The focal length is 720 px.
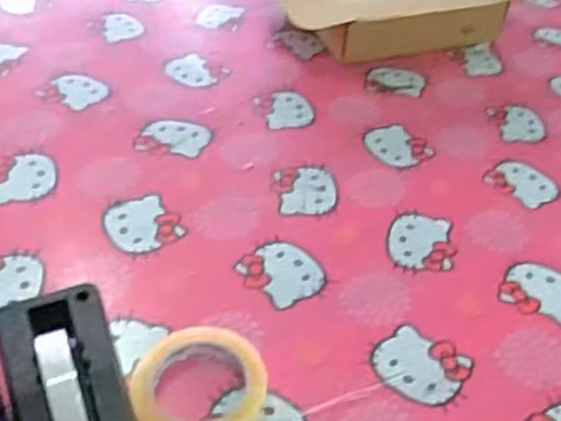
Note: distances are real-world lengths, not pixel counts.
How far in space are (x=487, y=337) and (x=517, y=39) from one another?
58.0 cm

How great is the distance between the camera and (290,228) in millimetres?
753

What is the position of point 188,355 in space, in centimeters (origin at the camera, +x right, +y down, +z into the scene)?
(-7.8, 12.3, 62.7)

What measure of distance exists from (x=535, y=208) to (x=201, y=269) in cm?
37.8

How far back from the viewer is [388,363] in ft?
2.089

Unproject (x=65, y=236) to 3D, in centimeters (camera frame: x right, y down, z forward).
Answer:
(-21.2, 2.6, 72.8)

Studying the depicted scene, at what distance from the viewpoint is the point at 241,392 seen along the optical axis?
1.984ft

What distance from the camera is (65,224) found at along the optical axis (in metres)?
0.741

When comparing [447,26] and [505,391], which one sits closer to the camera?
[505,391]

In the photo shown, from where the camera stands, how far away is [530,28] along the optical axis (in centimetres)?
109.3

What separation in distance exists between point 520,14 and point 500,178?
1.375ft

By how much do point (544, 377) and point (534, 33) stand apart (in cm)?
64.4

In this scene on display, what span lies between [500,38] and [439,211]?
0.411 m

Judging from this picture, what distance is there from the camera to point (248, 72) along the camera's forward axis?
3.147 ft

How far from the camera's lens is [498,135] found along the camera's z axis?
2.942 feet

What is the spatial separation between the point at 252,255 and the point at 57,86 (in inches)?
14.73

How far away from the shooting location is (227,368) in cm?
62.1

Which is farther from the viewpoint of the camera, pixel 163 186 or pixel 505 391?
pixel 163 186

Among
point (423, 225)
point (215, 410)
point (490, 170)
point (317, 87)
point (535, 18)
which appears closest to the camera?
point (215, 410)

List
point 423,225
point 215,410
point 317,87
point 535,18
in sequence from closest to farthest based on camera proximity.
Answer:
1. point 215,410
2. point 423,225
3. point 317,87
4. point 535,18

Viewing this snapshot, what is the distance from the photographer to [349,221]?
76.4cm

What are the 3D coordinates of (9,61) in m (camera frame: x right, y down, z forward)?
(-0.353, -0.195, 0.951)

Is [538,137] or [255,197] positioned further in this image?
[538,137]
